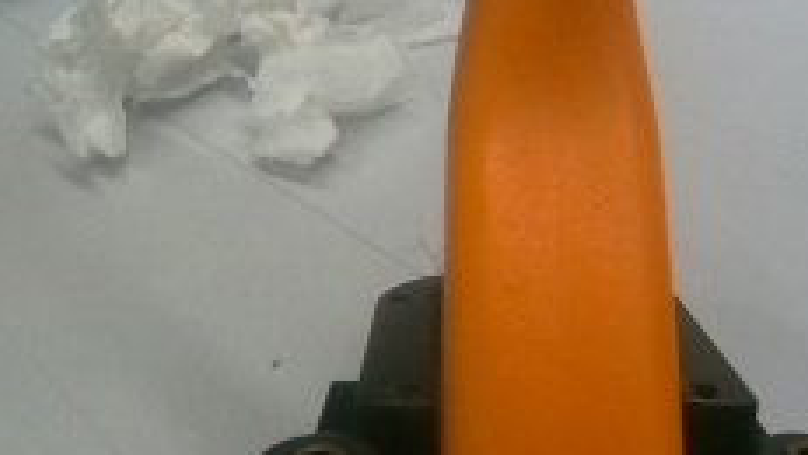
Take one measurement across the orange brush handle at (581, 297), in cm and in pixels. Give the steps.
Actual size ≈ 2.2 cm
Opposite edges: (445, 297), (669, 297)
Size in pixels = 669 - 445 = 224 px
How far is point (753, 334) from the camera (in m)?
0.198
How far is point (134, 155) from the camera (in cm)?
27.6
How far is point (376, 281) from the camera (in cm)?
22.5
